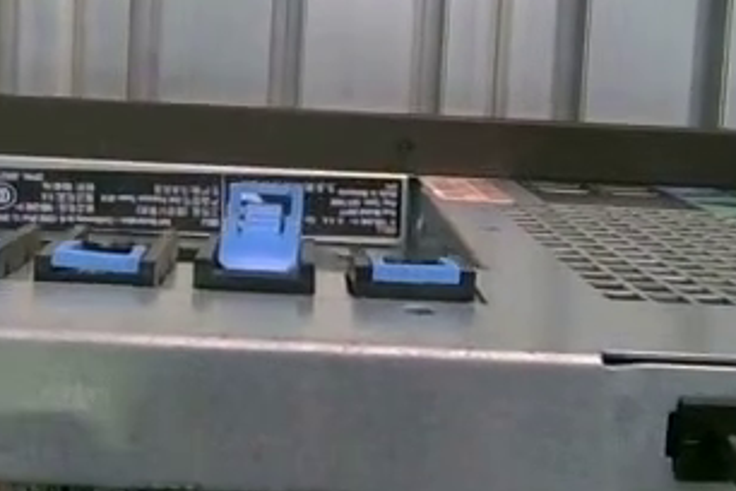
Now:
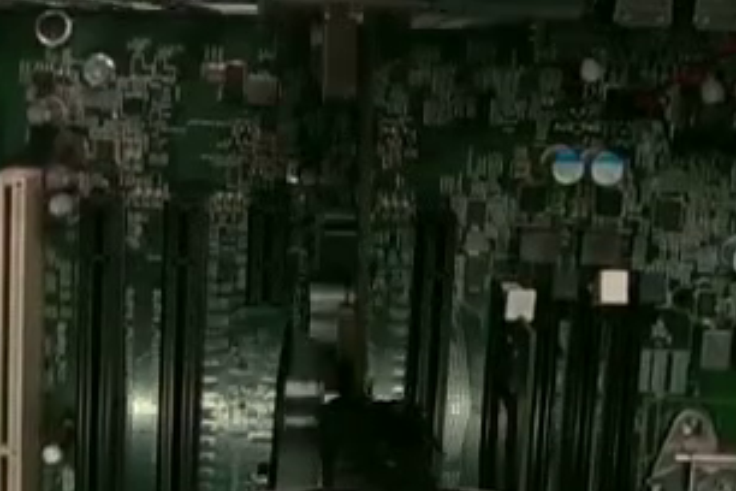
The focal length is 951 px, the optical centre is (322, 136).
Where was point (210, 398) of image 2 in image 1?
out of view
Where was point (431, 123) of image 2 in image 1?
hidden
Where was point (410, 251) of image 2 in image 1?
hidden
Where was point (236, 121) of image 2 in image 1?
hidden
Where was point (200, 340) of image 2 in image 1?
out of view
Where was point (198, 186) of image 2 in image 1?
hidden
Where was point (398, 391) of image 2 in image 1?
out of view
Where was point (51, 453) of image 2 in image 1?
out of view
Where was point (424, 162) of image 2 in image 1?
hidden
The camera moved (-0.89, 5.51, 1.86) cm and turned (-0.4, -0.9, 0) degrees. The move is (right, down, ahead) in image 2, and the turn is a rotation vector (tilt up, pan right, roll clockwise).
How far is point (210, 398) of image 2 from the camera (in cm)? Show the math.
Same point in image 1: out of view, so can't triangulate
Estimated depth ≈ 23.7 cm
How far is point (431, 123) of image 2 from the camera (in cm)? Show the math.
Same point in image 1: hidden, so can't triangulate
Estimated depth ≈ 23.2 cm
